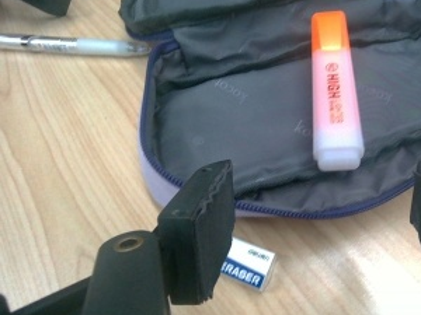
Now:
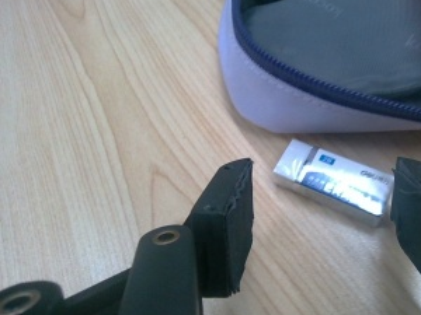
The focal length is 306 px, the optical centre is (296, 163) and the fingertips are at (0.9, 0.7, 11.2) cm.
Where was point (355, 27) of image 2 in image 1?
[257, 113]
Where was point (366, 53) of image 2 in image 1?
[263, 139]
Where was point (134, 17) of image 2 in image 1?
[61, 95]
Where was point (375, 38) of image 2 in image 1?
[271, 124]
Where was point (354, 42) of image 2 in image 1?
[254, 128]
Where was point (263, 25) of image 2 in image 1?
[178, 111]
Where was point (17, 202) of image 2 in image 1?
out of view
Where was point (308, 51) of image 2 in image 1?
[215, 138]
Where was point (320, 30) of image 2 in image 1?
[227, 115]
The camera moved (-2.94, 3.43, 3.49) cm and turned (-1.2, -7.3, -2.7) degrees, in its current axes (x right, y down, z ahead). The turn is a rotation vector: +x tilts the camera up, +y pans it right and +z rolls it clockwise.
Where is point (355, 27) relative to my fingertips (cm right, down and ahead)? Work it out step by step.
Same point in image 1: (257, 113)
Lens distortion: small
Corrected for the turn = (257, 113) rotated by (1.2, 7.3, 2.7) degrees = (299, 106)
Disparity in y = 106 - 27 = 79 px
Pixels from centre = 106 - 163 = -57 px
Depth = (focal length * move down - pixels from centre * move ahead) / disparity = (306 * 3.43 - (-57) * 3.49) / 79 = (1049.58 - (-198.93)) / 79 = 1248.51 / 79 = 15.8 cm
Right of the camera = (x - centre x) * depth / focal length = (355 - 296) * 15.8 / 306 = 3.0 cm
Down from the camera = (y - centre y) * depth / focal length = (27 - 163) * 15.8 / 306 = -7.0 cm
Offset = (right, down, depth) - fingertips = (3.0, -7.0, 15.8) - (0.9, 0.7, 11.2) = (2.1, -7.7, 4.6) cm
Would the fingertips close on that exact spot? no
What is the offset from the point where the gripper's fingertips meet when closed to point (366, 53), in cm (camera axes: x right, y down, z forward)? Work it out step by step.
Same point in image 1: (263, 139)
Lens distortion: small
Corrected for the turn = (263, 139) rotated by (1.2, 7.3, 2.7) degrees = (303, 132)
Disparity in y = 132 - 53 = 79 px
Pixels from centre = 132 - 163 = -31 px
Depth = (focal length * move down - pixels from centre * move ahead) / disparity = (306 * 3.43 - (-31) * 3.49) / 79 = (1049.58 - (-108.19)) / 79 = 1157.77 / 79 = 14.7 cm
Right of the camera = (x - centre x) * depth / focal length = (366 - 296) * 14.7 / 306 = 3.4 cm
Down from the camera = (y - centre y) * depth / focal length = (53 - 163) * 14.7 / 306 = -5.3 cm
Offset = (right, down, depth) - fingertips = (3.4, -5.3, 14.7) - (0.9, 0.7, 11.2) = (2.5, -6.0, 3.5) cm
Would the fingertips close on that exact spot? no
